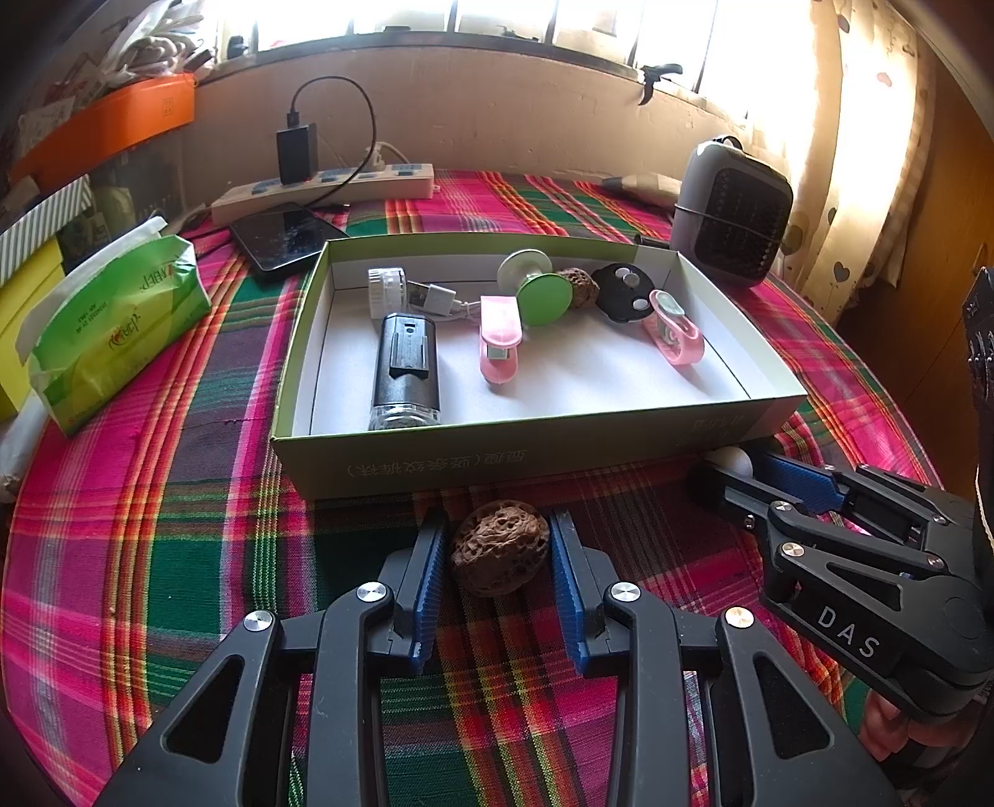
**Question:** If this photo were placed immediately to the right of another photo, would the dark phone be closer to the join than to this photo's outer edge?
**Answer:** yes

**Question:** For someone opposite the camera, to bring the wrinkled brown walnut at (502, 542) closer to the dark phone, should I say move it to your left or right?
**Answer:** right

**Question:** Does reaching the wrinkled brown walnut with the camera take a longer move than reaching the power strip?
**Answer:** no

**Question:** Would a line sliding down from the top of the photo reach the wrinkled brown walnut before the power strip?
**Answer:** no

